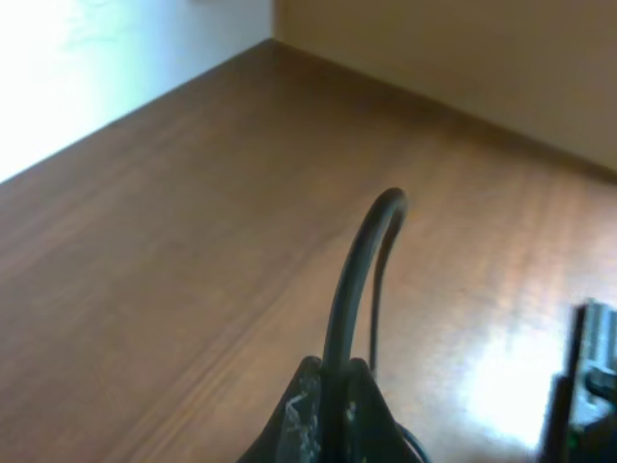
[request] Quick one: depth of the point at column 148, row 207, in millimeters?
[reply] Approximately 581 millimeters.
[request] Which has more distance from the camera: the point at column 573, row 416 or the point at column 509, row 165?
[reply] The point at column 509, row 165.
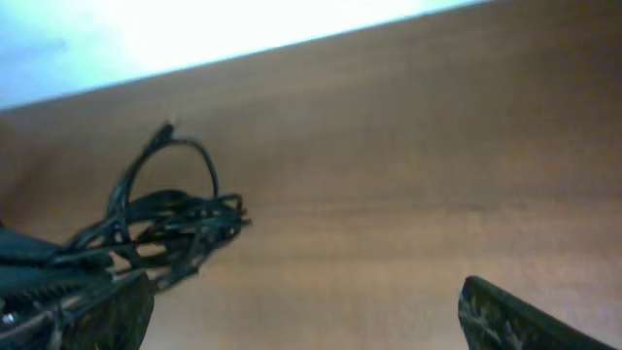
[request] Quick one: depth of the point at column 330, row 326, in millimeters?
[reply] Approximately 418 millimeters.
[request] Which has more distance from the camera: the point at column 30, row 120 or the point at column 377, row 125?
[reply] The point at column 30, row 120.
